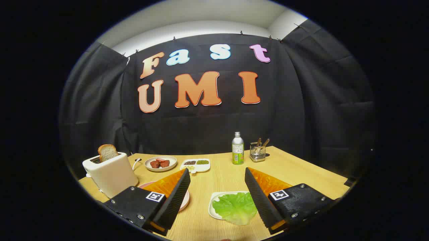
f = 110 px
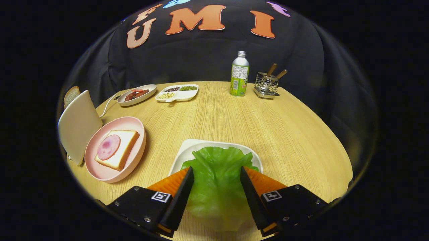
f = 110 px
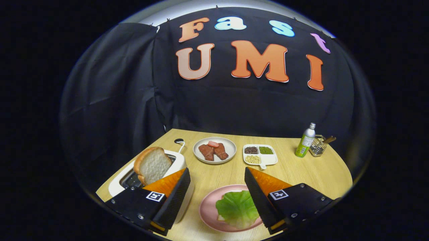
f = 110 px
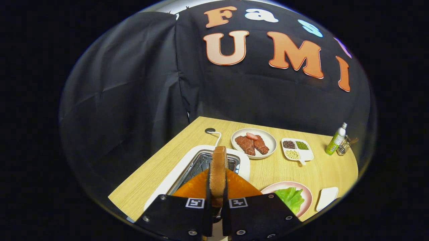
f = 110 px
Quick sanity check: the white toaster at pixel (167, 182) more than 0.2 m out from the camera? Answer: no
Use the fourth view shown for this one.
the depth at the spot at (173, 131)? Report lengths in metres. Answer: The camera is 0.889 m from the spot at (173, 131).
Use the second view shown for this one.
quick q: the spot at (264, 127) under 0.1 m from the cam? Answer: no
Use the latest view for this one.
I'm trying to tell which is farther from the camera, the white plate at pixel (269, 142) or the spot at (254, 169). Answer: The white plate at pixel (269, 142) sits farther back.
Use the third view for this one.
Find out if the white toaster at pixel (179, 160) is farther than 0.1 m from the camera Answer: yes
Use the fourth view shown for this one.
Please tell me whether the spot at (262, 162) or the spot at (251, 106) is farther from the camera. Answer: That's the spot at (251, 106).
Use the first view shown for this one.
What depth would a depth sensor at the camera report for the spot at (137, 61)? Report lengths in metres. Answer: Roughly 0.836 m.
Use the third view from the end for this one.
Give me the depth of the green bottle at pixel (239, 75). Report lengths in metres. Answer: Depth: 0.351 m.
